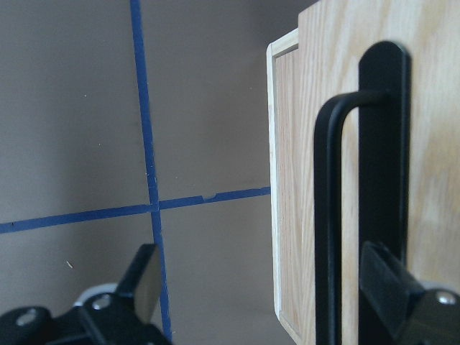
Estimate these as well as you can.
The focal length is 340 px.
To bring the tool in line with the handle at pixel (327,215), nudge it right.
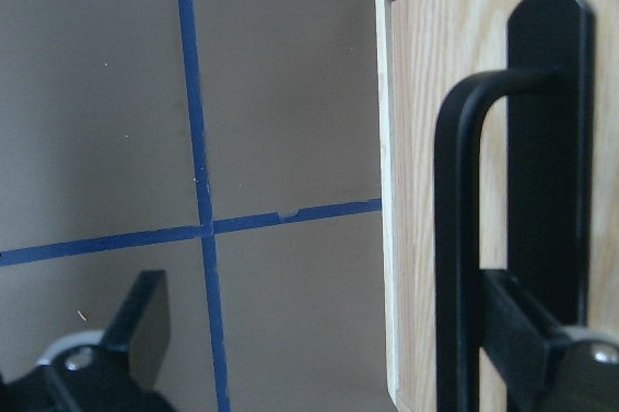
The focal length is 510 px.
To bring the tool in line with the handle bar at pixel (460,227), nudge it right.
